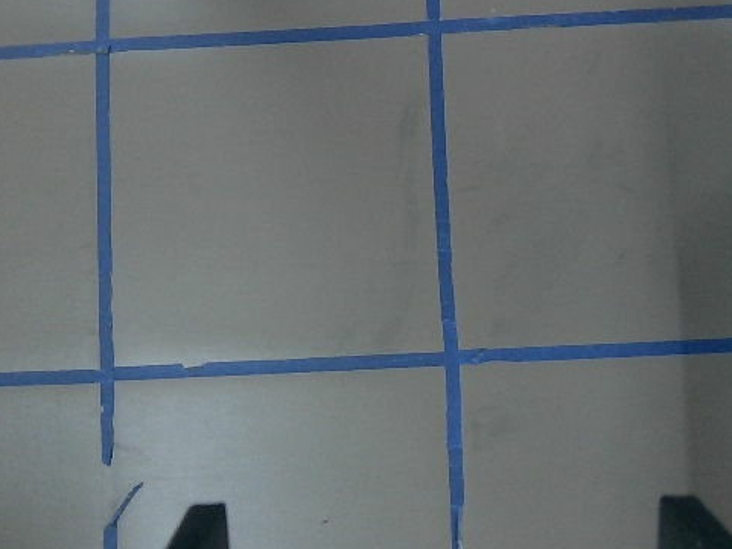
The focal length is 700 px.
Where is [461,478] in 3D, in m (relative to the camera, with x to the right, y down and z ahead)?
(0.068, 0.144, 0.498)

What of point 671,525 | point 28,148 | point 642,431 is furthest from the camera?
point 28,148

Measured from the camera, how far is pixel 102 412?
0.515m

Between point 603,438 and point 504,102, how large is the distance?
25.0 cm

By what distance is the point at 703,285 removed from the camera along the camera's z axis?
491 millimetres

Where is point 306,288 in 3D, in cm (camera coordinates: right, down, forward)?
(-4.2, 1.0, 50.8)

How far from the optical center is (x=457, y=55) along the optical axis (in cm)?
50.5

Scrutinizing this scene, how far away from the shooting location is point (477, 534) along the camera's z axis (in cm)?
49.6

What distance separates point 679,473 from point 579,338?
11.7 centimetres

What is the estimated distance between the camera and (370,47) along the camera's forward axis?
0.509m

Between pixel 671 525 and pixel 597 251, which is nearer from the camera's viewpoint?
pixel 671 525

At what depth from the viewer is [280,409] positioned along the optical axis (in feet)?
1.663

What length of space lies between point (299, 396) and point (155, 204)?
0.173m

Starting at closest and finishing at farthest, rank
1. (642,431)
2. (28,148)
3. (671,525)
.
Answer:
(671,525) < (642,431) < (28,148)

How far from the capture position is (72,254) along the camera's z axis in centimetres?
51.9

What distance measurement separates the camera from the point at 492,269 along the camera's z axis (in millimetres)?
500

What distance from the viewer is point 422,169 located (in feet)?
1.656

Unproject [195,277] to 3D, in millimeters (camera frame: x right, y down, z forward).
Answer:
(-123, 2, 513)

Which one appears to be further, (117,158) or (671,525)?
(117,158)

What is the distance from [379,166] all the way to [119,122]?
19.4 cm

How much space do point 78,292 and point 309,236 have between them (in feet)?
0.566

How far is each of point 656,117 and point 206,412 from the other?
0.386 m

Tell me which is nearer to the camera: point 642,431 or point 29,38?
point 642,431
